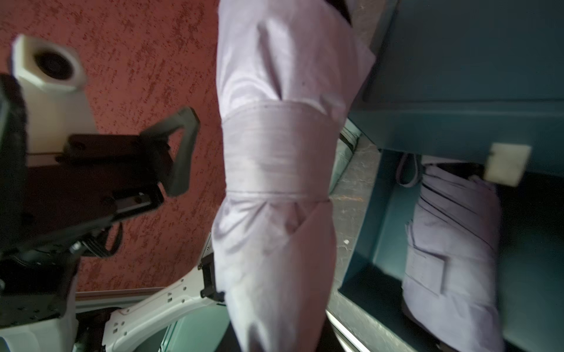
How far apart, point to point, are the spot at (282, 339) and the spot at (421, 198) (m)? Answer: About 0.206 m
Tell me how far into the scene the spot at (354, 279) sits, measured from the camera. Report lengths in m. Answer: About 0.232 m
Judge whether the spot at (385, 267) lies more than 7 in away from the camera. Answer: Yep
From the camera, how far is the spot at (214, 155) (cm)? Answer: About 64.7 cm
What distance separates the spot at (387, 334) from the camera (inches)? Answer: About 10.9 in
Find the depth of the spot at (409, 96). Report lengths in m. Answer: About 0.130 m
